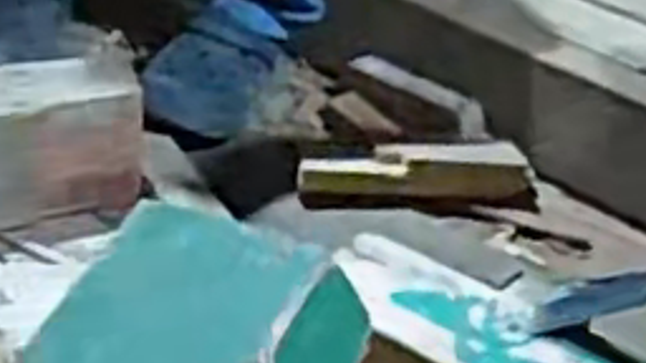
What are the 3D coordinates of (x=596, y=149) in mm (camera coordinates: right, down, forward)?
(257, -30, 1335)

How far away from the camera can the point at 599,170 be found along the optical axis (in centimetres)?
133.8

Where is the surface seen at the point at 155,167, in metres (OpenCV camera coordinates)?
(-0.151, -0.012, 1.289)

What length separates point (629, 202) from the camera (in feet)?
4.356

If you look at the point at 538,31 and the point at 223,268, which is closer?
the point at 223,268

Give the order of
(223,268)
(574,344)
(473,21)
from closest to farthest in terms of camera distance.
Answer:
(223,268), (574,344), (473,21)

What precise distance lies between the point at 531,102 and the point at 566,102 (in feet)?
0.124

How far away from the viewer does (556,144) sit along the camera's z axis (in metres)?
1.354

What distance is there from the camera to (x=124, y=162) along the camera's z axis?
1.249 metres

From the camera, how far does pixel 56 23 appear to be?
152.2cm

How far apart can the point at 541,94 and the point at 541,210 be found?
11.1cm

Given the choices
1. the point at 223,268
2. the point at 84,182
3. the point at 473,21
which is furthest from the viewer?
the point at 473,21

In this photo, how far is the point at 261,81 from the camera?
4.755ft

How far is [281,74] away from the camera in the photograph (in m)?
1.466

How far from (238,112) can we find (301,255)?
0.829 meters

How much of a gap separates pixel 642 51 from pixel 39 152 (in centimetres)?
58.3

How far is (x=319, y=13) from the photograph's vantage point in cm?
145.2

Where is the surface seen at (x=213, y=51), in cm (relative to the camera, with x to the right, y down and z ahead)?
(-10.9, -12.9, 142.7)

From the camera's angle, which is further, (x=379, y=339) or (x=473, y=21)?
(x=473, y=21)

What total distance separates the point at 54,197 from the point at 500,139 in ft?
1.388

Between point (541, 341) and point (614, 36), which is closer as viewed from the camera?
point (541, 341)

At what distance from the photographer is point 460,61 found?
139.6 centimetres

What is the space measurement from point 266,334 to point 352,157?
0.817 metres
